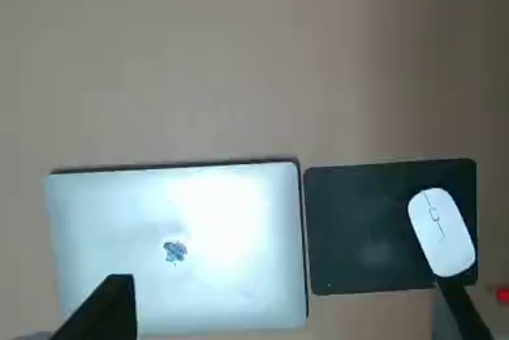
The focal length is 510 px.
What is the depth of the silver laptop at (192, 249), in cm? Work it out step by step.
Physical span ≈ 30.3 cm
Opposite edges: (55, 256), (302, 244)
Span in the image = √((302 − 55)² + (256 − 244)²) = 247 px
Distance from the camera = focal length × physical span / span in the image = 510 × 30.3 / 247 = 62.6 cm
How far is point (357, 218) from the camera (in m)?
0.615
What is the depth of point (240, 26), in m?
0.584
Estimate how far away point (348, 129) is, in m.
0.602
